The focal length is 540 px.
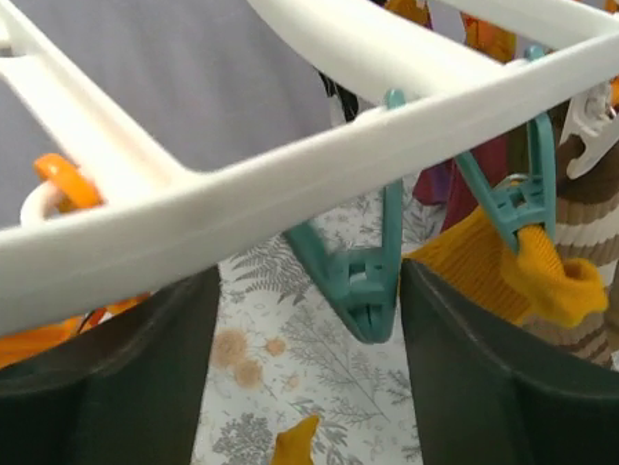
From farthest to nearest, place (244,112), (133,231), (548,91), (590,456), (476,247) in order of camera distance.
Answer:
(244,112), (476,247), (548,91), (133,231), (590,456)

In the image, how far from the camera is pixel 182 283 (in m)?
0.120

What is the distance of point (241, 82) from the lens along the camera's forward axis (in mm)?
580

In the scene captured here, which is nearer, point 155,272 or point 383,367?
point 155,272

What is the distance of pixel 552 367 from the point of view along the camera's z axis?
77 millimetres

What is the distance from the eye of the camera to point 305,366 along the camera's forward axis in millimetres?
556

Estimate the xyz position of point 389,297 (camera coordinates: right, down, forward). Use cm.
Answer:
(2.0, 1.6, 13.4)

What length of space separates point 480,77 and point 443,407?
0.069 m

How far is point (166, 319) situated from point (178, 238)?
0.025 m

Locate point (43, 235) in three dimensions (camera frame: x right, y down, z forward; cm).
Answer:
(-3.5, 0.0, 7.1)

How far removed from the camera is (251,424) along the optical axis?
53.6 centimetres

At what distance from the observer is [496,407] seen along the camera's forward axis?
0.068 meters

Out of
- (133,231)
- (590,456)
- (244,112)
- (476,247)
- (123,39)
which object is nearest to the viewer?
(590,456)

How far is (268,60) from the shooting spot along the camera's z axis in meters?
0.579

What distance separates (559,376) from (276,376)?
506 millimetres

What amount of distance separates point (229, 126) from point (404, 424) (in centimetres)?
35.9

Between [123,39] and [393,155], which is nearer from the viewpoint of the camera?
[393,155]

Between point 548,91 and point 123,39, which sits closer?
point 548,91

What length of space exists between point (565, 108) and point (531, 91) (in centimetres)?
9.8

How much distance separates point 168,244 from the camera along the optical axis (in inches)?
3.22

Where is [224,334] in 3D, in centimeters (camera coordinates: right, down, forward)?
(-9.4, 11.2, 60.4)

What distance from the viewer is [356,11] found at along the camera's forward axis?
0.135 m

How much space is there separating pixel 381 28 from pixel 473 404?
9.2cm
